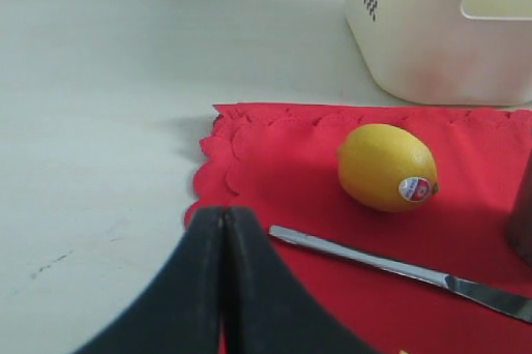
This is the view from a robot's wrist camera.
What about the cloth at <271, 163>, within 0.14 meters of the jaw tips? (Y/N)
N.
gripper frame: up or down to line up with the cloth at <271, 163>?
Down.
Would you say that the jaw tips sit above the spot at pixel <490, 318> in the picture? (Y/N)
Y.
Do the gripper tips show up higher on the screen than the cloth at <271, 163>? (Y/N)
N.
